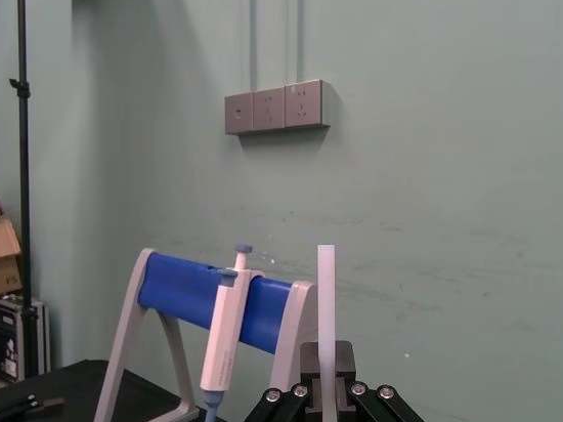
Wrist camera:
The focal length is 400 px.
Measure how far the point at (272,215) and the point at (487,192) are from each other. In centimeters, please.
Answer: around 44.2 centimeters
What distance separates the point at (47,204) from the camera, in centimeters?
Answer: around 157.1 centimeters
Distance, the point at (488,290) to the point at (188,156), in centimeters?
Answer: around 76.5 centimeters
